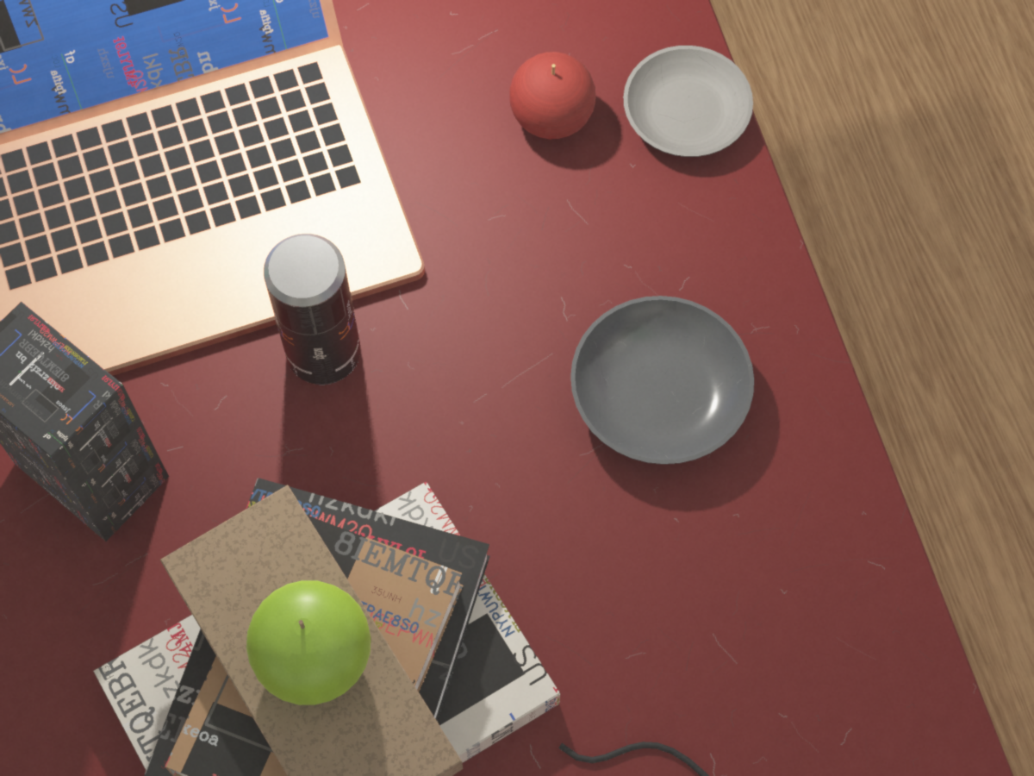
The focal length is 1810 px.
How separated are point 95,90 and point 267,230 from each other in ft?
0.556

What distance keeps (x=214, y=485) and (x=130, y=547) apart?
0.070 m

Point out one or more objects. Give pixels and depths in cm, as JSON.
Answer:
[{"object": "bowl", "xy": [688, 100], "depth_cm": 136.5}, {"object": "laptop", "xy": [181, 168], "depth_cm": 133.2}]

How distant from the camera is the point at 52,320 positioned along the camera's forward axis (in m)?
1.283

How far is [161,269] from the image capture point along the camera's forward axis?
1299 millimetres

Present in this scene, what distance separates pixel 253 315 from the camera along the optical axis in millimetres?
1285

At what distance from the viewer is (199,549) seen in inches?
44.11

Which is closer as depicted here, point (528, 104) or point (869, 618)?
point (869, 618)

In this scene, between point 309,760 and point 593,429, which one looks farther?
point 593,429

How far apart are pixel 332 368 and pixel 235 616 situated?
216mm

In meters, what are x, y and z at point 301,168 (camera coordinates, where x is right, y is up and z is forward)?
(-0.159, 0.161, 1.331)

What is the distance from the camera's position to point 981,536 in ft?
6.804

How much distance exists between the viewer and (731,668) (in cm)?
119.6

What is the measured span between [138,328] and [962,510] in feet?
3.733

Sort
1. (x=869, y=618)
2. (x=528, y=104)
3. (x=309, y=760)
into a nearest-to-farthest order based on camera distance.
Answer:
(x=309, y=760) → (x=869, y=618) → (x=528, y=104)

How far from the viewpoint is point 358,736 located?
107.4cm

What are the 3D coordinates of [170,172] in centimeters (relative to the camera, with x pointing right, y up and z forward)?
(-25.5, 15.9, 133.1)

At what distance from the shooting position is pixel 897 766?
46.08 inches
